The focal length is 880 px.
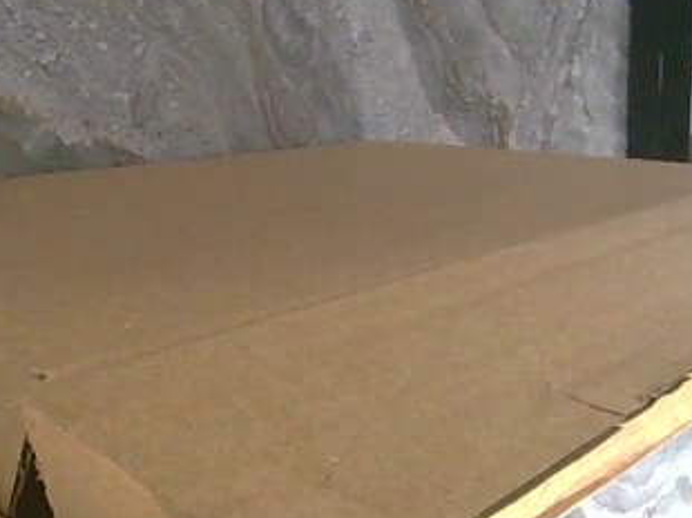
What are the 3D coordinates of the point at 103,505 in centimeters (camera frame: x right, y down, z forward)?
(-2.8, 2.9, 9.8)

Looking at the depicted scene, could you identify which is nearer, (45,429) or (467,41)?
(45,429)

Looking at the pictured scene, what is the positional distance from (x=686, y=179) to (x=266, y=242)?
0.14 m

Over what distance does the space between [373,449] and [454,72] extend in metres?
0.38

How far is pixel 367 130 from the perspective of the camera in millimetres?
410

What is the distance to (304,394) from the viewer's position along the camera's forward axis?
0.12 meters

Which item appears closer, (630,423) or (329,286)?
(630,423)

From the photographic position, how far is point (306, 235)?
18.8cm

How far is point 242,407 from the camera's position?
11.0 centimetres

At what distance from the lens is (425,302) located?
14.9 cm

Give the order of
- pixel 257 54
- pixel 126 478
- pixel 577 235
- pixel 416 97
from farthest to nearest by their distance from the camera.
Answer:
pixel 416 97, pixel 257 54, pixel 577 235, pixel 126 478

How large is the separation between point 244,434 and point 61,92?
0.705 ft

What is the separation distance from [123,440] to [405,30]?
35.5 centimetres

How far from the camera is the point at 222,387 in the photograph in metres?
0.11

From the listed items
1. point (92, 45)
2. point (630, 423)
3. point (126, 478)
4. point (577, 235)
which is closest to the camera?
point (126, 478)

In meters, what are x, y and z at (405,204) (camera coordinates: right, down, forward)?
(0.014, -0.013, 0.223)

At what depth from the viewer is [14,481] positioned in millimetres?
114

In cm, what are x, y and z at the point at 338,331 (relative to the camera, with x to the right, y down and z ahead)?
(-0.1, 1.1, 13.4)

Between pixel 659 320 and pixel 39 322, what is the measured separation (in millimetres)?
104

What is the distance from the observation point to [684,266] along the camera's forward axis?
0.19 meters

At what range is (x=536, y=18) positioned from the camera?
0.52 meters

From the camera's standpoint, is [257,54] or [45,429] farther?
[257,54]

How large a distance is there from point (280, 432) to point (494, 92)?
1.339 ft
